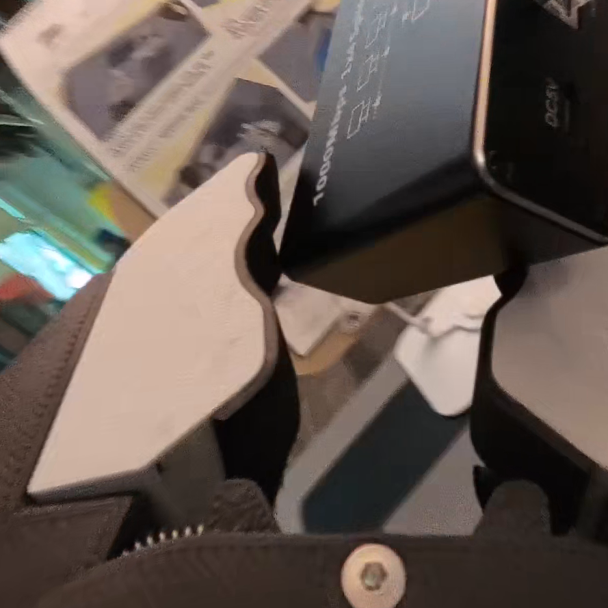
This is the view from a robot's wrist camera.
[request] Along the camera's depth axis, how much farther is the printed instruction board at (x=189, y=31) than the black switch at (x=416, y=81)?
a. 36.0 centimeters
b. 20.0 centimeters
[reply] a
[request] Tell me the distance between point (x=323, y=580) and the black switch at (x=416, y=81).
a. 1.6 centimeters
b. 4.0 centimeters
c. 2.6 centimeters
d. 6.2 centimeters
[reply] d
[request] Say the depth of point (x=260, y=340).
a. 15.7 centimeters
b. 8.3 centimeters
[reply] b
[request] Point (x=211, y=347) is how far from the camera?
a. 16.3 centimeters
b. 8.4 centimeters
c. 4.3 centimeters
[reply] b
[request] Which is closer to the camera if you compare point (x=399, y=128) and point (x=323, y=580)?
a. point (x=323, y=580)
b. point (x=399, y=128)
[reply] a
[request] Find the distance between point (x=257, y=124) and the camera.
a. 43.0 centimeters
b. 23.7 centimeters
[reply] a
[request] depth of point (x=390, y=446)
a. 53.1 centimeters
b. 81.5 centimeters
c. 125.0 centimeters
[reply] a
